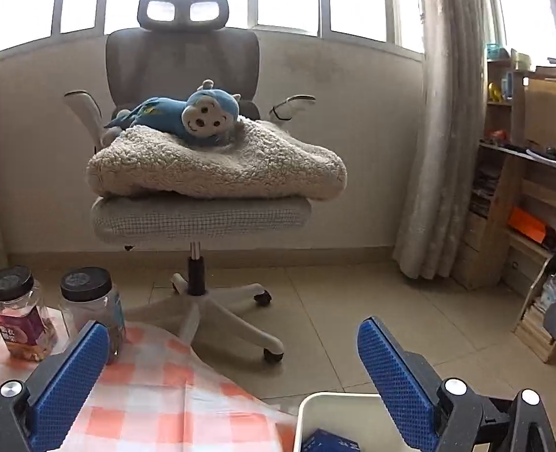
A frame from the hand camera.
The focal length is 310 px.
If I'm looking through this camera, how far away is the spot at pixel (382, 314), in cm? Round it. 115 cm
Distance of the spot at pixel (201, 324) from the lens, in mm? 999 mm
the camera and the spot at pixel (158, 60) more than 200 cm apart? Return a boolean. False
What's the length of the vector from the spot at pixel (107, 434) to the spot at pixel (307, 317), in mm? 851 mm
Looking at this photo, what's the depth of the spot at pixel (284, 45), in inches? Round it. 46 in
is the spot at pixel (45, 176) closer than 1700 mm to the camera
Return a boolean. True
